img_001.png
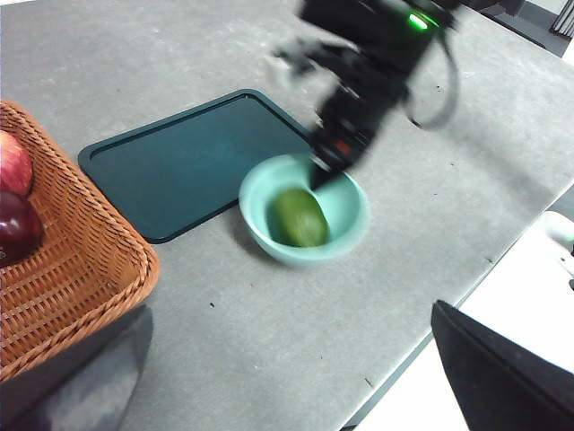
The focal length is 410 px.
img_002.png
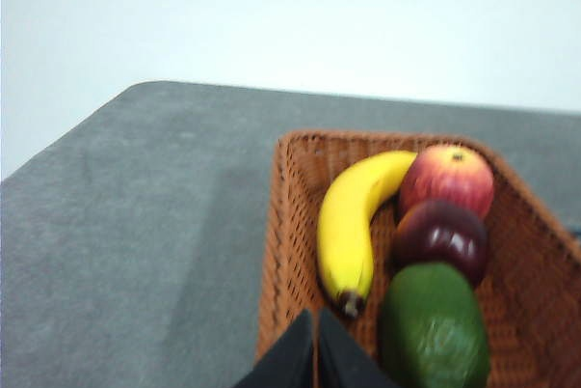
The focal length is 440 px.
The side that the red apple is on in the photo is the right.
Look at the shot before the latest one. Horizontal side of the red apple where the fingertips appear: right
